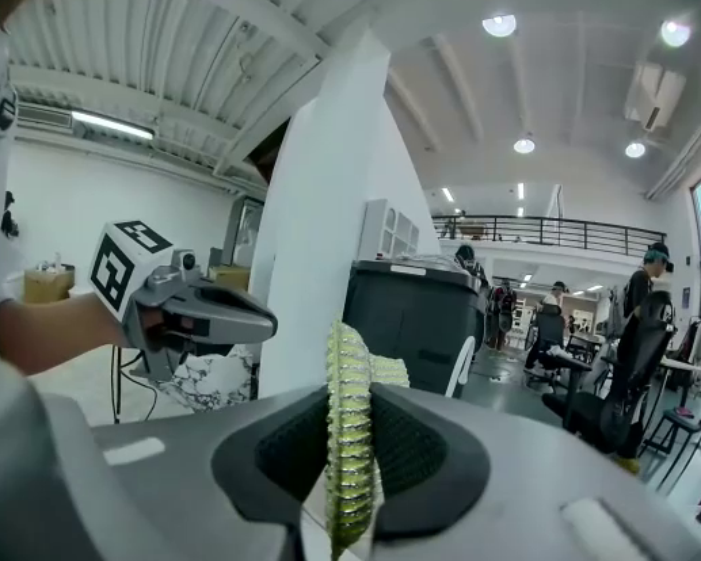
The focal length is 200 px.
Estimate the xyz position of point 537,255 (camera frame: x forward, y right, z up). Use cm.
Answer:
(355.0, 411.3, 55.9)

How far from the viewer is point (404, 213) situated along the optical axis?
2431mm

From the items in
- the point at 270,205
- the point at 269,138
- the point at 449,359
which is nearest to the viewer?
the point at 449,359

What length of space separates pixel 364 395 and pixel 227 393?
96.8cm

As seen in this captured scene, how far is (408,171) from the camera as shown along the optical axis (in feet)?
8.03

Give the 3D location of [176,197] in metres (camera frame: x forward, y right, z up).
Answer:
(2.685, -2.903, 1.399)

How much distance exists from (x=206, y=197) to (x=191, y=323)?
13.278 feet

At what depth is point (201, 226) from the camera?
10.037ft

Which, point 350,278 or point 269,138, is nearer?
point 350,278

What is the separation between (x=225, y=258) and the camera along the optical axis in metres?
2.15

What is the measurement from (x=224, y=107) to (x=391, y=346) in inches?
107.78

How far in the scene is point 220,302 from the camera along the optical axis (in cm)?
20.8

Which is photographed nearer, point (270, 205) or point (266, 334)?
point (266, 334)

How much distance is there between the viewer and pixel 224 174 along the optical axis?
2841 mm

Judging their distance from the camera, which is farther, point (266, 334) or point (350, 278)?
point (350, 278)

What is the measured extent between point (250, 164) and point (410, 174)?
7.161 feet

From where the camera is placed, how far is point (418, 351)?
27.29 inches

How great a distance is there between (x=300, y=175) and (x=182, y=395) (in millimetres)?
989

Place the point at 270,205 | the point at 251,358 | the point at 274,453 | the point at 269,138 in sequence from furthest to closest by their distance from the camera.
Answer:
the point at 269,138, the point at 270,205, the point at 251,358, the point at 274,453

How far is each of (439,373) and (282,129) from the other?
239.7 cm

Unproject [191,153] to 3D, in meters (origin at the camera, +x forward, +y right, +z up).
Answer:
(2.496, -2.553, 2.044)

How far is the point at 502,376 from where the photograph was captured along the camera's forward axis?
7.454 feet

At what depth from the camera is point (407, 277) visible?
2.413ft
